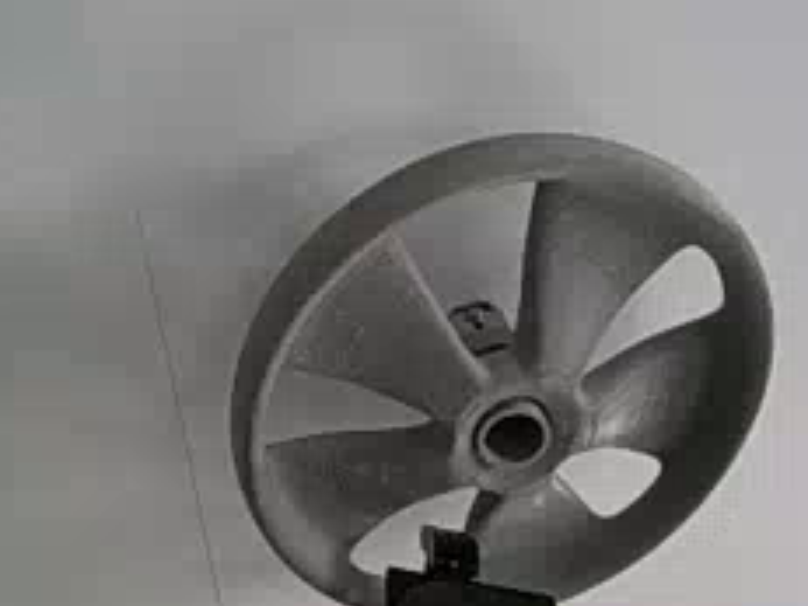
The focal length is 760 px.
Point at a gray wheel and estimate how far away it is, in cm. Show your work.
Pixel: (515, 404)
Endpoints: (235, 389), (769, 350)
Size in the image = sqrt((769 - 235)**2 + (389 - 350)**2) = 535 px
Actual size ~ 27.6 cm
Distance = focal length * actual size / size in the image = 760 * 27.6 / 535 = 39.2 cm
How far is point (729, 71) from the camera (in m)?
0.401
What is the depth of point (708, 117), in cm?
41.4
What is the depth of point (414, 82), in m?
0.404
